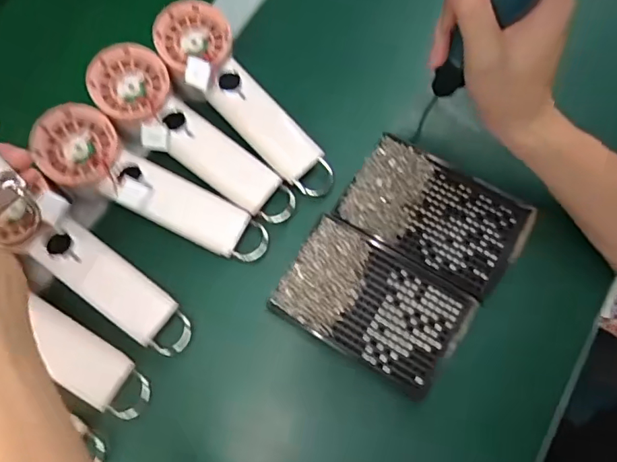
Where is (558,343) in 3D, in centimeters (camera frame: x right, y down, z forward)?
(21.1, 9.6, 42.7)

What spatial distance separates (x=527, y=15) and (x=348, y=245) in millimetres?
194

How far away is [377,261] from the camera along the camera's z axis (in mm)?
391

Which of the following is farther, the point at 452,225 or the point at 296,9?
the point at 296,9

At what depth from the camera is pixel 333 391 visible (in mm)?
448

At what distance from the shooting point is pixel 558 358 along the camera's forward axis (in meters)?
0.425

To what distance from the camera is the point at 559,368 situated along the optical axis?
1.394 ft

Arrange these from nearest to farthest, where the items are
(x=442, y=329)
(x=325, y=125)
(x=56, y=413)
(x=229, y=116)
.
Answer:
(x=56, y=413), (x=442, y=329), (x=229, y=116), (x=325, y=125)

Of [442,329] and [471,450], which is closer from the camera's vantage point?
[442,329]

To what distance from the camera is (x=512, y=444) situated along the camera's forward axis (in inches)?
16.37

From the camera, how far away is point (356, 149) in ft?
3.045

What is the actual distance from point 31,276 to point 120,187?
0.111 m

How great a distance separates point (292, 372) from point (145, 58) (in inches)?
11.87

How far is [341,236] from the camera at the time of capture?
0.391m

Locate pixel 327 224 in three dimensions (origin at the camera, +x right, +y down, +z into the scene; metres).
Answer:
(0.015, -0.005, 0.391)

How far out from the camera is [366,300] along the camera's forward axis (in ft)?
1.259

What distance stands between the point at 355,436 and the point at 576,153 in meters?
0.288

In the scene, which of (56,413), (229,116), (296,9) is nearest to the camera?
(56,413)

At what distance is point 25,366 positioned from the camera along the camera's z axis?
22.1cm

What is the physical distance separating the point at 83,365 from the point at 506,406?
0.344 meters

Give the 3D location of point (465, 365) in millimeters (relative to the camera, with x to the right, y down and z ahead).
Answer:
(139, 120, 444)

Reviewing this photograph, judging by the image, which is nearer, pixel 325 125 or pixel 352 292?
pixel 352 292

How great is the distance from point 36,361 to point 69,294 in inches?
6.31
